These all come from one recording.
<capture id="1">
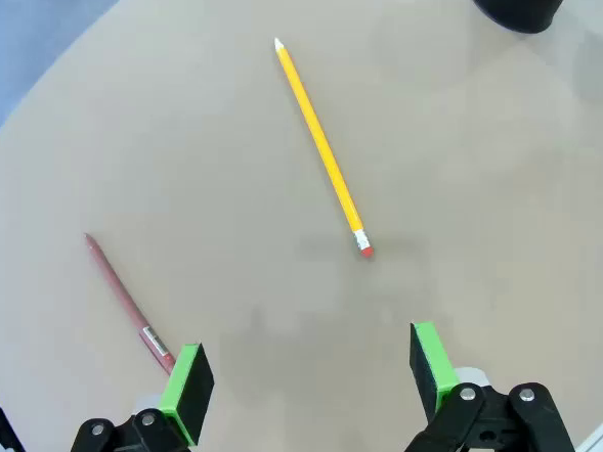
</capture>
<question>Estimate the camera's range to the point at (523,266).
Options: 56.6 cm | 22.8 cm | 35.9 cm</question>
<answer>22.8 cm</answer>
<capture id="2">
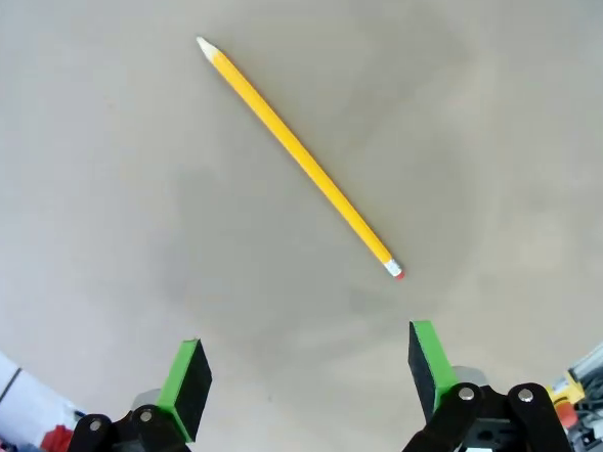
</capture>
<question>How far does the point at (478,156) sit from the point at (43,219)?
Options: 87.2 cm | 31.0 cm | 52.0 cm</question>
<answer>31.0 cm</answer>
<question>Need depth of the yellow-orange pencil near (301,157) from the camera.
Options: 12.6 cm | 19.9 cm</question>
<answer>19.9 cm</answer>
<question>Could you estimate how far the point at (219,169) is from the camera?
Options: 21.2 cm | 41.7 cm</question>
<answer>21.2 cm</answer>
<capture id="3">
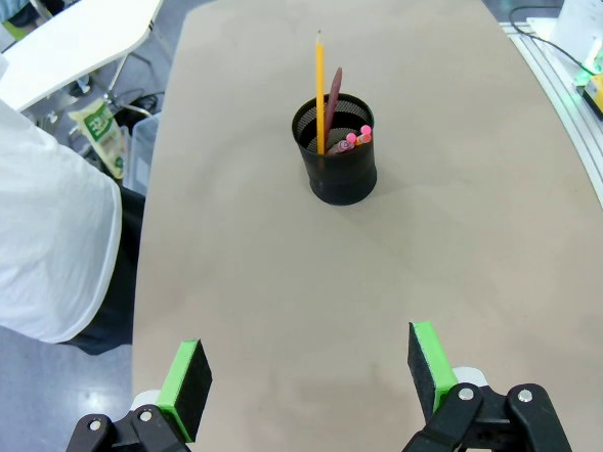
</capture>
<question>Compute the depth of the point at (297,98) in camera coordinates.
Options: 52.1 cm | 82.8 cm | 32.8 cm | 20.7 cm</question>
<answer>52.1 cm</answer>
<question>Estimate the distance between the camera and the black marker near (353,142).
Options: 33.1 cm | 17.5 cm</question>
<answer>33.1 cm</answer>
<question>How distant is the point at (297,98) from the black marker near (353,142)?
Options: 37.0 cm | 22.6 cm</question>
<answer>22.6 cm</answer>
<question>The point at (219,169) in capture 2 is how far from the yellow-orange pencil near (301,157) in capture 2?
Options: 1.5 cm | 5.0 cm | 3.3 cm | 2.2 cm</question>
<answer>5.0 cm</answer>
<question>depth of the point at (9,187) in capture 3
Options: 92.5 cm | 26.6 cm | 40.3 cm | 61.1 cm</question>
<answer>40.3 cm</answer>
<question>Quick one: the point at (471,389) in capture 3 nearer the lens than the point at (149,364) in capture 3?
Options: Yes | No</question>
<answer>Yes</answer>
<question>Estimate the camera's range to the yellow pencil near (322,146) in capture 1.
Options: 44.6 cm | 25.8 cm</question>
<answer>25.8 cm</answer>
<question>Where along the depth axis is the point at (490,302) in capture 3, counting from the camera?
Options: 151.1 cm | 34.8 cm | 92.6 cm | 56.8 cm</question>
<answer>34.8 cm</answer>
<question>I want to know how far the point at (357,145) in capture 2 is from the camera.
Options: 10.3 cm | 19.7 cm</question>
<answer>19.7 cm</answer>
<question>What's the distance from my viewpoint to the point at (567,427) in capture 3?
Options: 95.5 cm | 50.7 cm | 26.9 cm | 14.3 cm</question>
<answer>26.9 cm</answer>
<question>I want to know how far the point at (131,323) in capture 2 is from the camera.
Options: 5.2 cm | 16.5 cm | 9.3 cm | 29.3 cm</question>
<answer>29.3 cm</answer>
